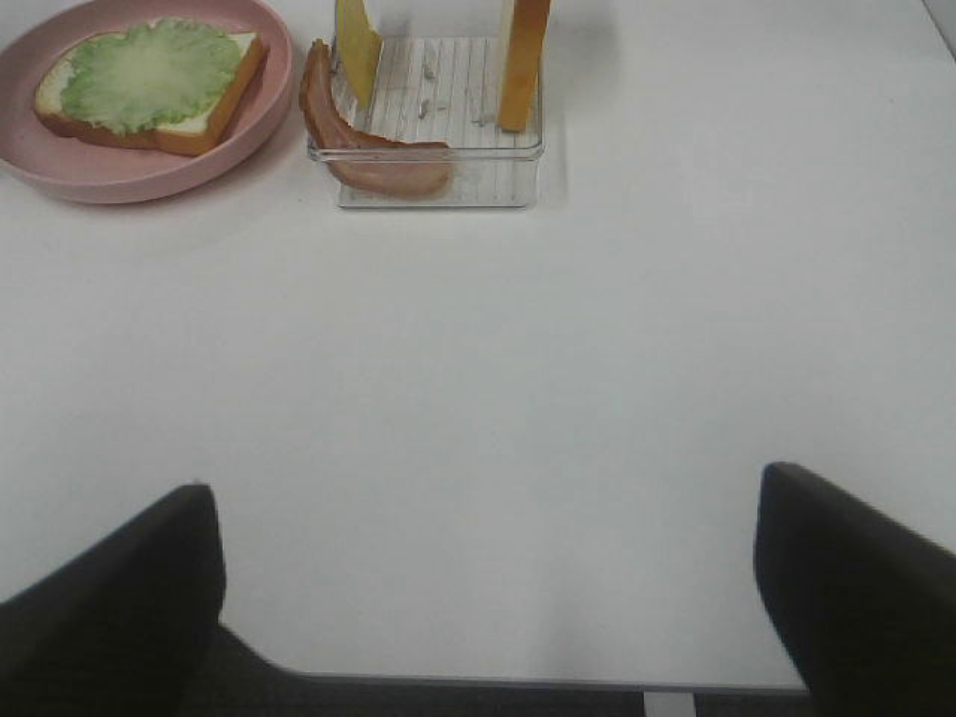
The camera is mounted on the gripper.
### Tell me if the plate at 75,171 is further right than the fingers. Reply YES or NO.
NO.

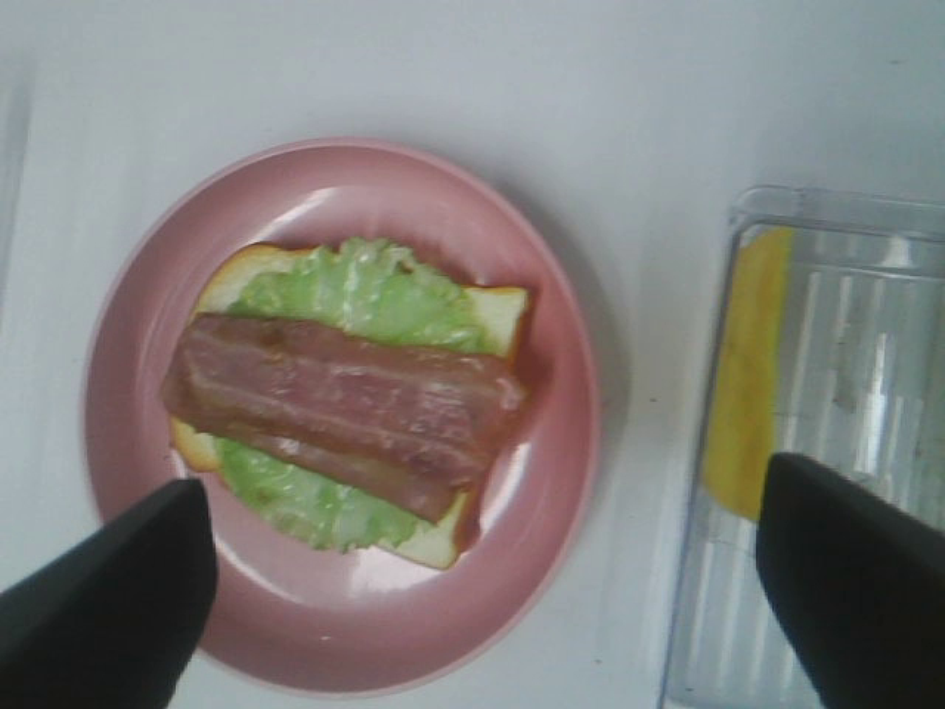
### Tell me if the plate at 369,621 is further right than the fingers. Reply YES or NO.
NO.

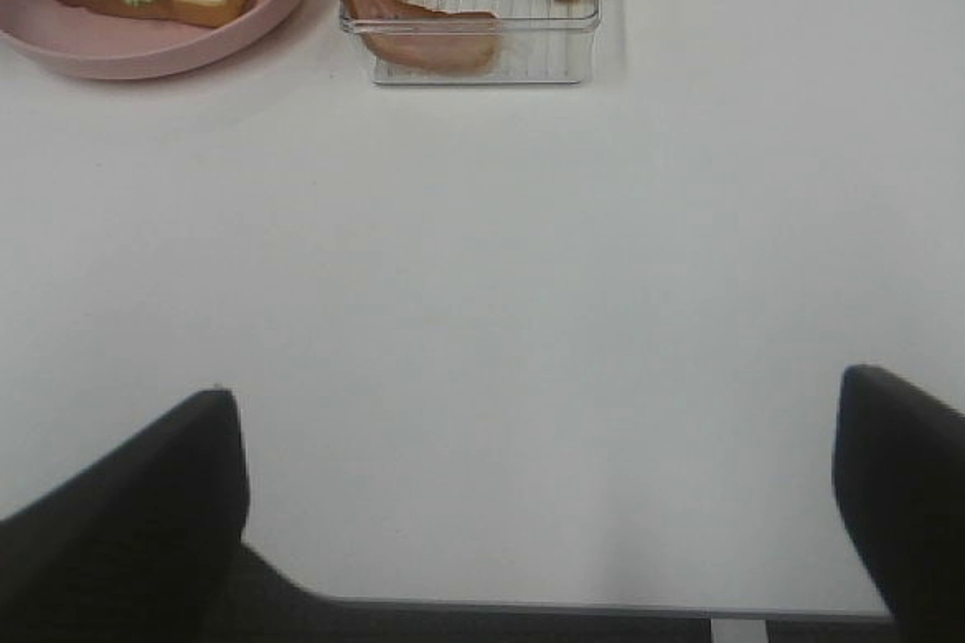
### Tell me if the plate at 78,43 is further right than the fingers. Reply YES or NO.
NO.

